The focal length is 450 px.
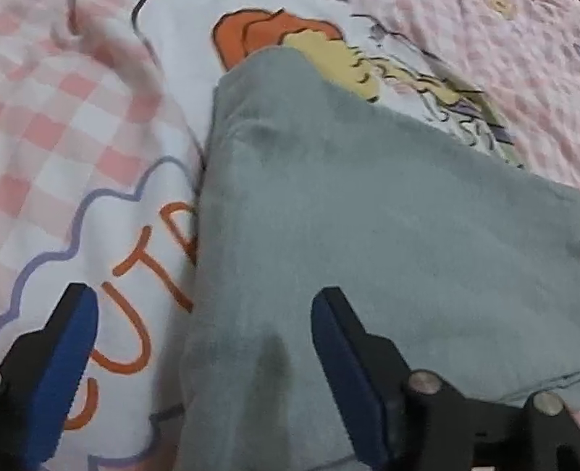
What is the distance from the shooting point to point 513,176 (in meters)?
0.28

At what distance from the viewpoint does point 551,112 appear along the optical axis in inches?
17.32

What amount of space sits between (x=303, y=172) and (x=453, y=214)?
0.10 m

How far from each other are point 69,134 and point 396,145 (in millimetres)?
175

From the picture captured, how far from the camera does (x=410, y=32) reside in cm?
37.9

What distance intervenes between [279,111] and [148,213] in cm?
7.9

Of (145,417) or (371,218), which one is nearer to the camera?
(145,417)

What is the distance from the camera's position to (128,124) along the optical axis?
184 millimetres

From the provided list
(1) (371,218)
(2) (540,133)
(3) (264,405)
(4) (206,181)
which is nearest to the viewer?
(3) (264,405)

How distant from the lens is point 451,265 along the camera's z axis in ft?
0.69

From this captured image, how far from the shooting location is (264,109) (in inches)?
7.75

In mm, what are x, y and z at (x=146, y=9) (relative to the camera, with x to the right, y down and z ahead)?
(-88, -144, 246)

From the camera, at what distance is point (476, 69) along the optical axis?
15.86 inches

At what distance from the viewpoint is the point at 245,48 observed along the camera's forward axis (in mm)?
258

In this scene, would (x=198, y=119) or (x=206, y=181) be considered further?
(x=198, y=119)

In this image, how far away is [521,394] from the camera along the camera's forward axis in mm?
179

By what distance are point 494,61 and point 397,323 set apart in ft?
1.33

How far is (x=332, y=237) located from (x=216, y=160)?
58mm

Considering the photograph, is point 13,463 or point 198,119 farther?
point 198,119

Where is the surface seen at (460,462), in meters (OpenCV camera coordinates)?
(0.030, 0.038, 0.063)

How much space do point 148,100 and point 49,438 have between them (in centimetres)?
15.7

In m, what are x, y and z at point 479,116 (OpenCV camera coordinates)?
(0.164, -0.093, 0.341)

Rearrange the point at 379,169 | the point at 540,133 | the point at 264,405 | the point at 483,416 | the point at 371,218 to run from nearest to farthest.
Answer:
1. the point at 483,416
2. the point at 264,405
3. the point at 371,218
4. the point at 379,169
5. the point at 540,133
